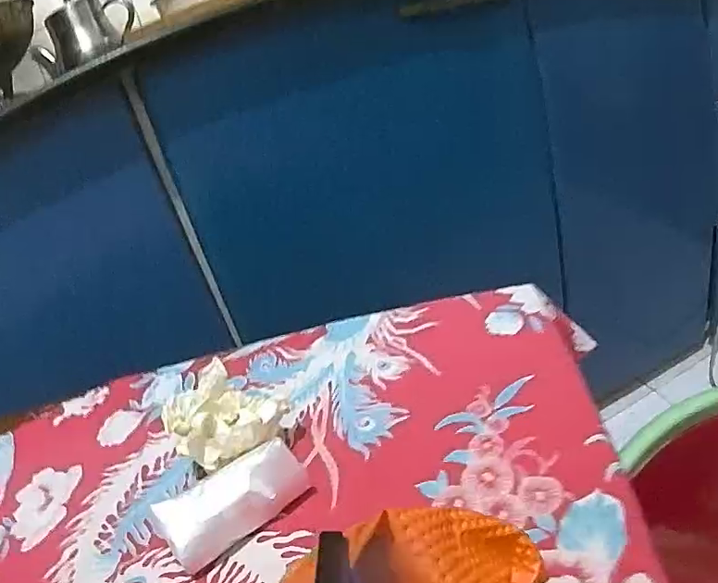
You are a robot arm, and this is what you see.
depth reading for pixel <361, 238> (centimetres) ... 67
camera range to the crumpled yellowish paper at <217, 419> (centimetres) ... 27
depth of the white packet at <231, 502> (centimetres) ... 24
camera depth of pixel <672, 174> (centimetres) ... 82
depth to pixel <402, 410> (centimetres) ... 29
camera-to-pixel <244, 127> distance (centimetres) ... 58
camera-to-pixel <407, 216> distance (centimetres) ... 68
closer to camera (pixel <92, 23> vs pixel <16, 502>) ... pixel <16, 502>
